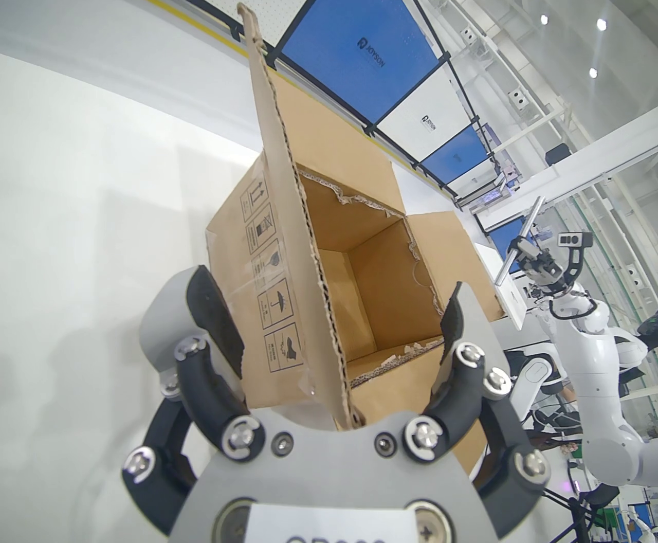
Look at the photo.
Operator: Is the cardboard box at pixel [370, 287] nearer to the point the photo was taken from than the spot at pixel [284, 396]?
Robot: no
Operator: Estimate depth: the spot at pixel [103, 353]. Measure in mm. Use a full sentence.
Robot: The camera is separated from the spot at pixel [103, 353] by 214 mm.
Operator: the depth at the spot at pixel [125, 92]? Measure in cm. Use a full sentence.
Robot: Measured from the camera, the spot at pixel [125, 92] is 97.7 cm away.
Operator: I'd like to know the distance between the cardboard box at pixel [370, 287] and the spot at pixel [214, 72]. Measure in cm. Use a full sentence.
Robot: The 3D distance between the cardboard box at pixel [370, 287] and the spot at pixel [214, 72] comes to 177.9 cm.
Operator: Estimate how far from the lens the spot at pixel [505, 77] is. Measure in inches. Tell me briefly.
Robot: The spot at pixel [505, 77] sits 198.5 in from the camera.
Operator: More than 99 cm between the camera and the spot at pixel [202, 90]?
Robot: yes
